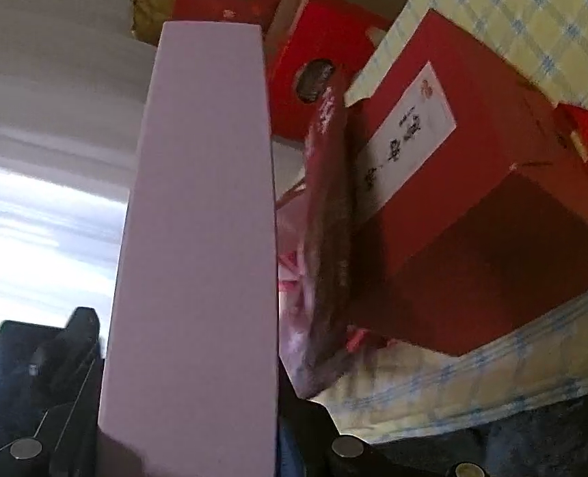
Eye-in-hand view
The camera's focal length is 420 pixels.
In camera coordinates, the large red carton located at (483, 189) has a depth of 5.5 inches.
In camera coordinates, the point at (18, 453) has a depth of 2.5 inches.
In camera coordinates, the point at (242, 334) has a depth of 3.9 inches.
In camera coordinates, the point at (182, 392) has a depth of 3.5 inches.
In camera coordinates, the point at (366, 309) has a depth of 7.8 inches.
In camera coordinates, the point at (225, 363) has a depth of 3.8 inches.
